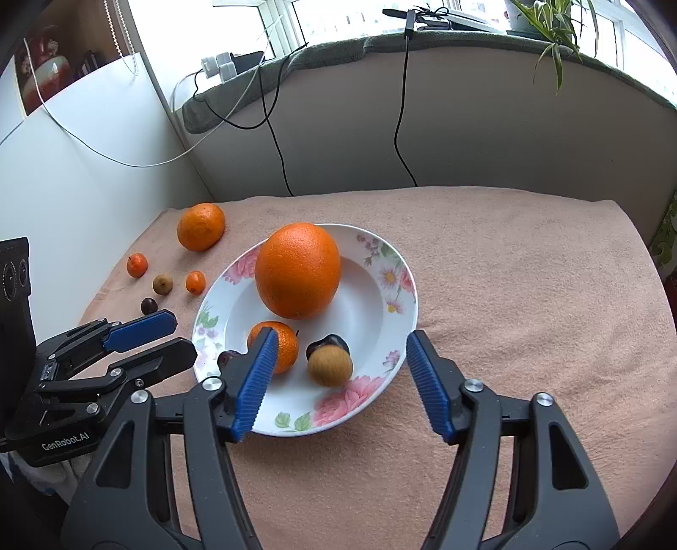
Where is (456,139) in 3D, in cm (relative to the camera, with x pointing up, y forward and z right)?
(19.9, 34.4, 18.1)

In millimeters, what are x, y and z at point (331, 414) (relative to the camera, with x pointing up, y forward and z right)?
(-82, 128, -5)

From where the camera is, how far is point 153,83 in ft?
1.19

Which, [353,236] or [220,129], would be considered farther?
[220,129]

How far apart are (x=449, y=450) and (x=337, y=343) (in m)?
0.10

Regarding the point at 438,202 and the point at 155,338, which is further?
the point at 438,202

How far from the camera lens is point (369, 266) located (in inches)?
8.03

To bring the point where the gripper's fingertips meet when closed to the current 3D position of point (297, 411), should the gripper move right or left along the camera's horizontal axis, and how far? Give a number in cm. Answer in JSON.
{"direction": "left", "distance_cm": 2.7}

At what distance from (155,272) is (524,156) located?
0.61m

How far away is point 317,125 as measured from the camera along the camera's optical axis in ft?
1.28

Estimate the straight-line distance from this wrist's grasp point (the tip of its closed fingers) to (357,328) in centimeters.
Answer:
5.9

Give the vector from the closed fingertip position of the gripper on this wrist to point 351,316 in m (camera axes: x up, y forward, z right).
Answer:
(-0.001, 0.067, 0.008)

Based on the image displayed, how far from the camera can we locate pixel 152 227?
43.6cm

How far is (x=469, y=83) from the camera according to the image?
271 millimetres

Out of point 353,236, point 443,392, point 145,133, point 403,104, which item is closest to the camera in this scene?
point 443,392

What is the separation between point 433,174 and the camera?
0.40 metres

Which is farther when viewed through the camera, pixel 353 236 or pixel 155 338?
pixel 353 236

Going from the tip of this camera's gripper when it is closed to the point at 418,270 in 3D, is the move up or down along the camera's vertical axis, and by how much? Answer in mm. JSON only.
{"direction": "up", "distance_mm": 34}

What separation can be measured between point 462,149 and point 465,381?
390 millimetres

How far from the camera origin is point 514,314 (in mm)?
161

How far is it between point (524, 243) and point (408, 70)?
285mm

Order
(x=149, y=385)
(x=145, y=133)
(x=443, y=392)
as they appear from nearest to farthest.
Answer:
(x=443, y=392) → (x=149, y=385) → (x=145, y=133)

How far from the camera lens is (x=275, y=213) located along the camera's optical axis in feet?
1.08

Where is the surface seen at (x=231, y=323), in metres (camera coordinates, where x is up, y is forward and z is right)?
(-0.048, 0.206, -0.093)

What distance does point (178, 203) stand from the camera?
0.52 metres

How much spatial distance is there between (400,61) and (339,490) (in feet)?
1.53

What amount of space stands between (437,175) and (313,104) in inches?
9.31
